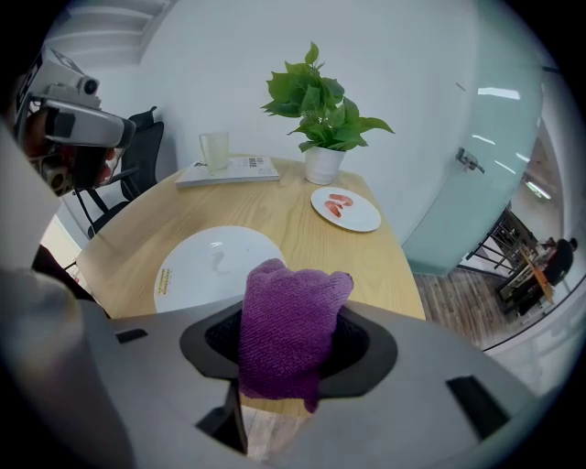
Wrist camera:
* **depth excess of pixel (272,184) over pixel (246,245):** 5.8 inches.
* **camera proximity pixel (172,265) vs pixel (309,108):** Pixel (172,265).
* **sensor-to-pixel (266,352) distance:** 2.4 inches.
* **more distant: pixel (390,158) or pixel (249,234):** Pixel (390,158).
